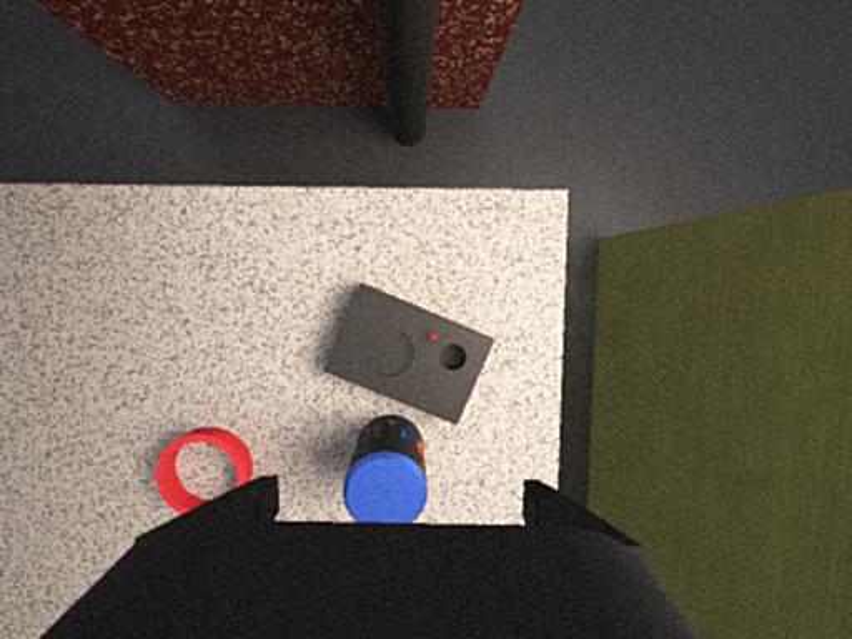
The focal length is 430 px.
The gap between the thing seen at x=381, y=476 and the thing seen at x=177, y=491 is 11.6 cm.
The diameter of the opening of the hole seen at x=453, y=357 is 2.8 cm.
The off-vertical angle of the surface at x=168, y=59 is 0°.
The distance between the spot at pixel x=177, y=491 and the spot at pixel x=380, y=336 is 27.9 cm.
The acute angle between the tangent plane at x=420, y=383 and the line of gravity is 90°.
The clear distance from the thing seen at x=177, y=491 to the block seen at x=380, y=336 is 12.7 cm.
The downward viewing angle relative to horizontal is 84°.
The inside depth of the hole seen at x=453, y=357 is 2.1 cm.
